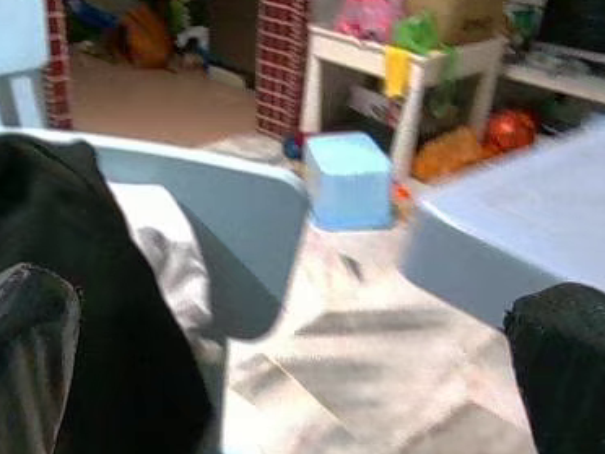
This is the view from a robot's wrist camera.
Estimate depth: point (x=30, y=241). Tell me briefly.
379 mm or so.
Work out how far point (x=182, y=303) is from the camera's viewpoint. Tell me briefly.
Estimated at 509 mm.
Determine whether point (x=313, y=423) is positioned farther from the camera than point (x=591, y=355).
yes
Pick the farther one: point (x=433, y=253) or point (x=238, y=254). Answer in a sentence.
My answer is point (x=238, y=254).
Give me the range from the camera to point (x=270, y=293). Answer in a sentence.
I'd estimate 656 mm.
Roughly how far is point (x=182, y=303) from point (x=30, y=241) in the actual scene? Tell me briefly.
roughly 156 mm
